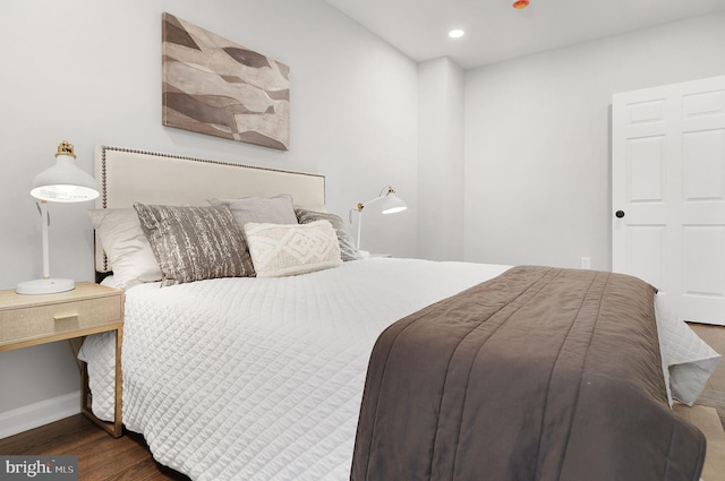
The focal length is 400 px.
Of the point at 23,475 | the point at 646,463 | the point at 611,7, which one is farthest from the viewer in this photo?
the point at 611,7

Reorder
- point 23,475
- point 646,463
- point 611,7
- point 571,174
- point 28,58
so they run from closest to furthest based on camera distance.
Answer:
point 646,463, point 23,475, point 28,58, point 611,7, point 571,174

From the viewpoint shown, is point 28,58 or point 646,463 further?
point 28,58

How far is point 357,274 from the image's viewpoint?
6.17 feet

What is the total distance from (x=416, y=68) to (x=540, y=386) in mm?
4203

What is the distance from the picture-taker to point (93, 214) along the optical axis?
69.1 inches

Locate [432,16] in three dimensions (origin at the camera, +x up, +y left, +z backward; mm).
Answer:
(1878, -583, -3367)

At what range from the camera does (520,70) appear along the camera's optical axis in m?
4.20

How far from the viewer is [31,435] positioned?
1653mm

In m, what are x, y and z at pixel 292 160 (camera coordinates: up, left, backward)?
(0.58, 0.50, -2.91)

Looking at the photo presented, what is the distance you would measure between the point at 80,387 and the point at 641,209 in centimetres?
416

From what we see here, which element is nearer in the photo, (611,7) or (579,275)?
(579,275)

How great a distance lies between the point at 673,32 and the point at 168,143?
13.6 ft

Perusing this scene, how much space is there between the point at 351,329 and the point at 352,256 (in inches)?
58.9

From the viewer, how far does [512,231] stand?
4.32 m

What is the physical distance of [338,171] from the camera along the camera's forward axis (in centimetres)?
333

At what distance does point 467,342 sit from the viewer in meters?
0.80

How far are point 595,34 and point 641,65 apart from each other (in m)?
0.49

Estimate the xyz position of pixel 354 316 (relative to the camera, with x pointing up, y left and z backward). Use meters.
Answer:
(-0.20, 0.02, -1.08)

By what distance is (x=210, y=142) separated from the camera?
2369 mm

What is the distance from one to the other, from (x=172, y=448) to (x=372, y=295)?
0.80 meters

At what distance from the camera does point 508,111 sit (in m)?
4.30

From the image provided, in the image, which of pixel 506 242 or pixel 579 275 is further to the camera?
pixel 506 242
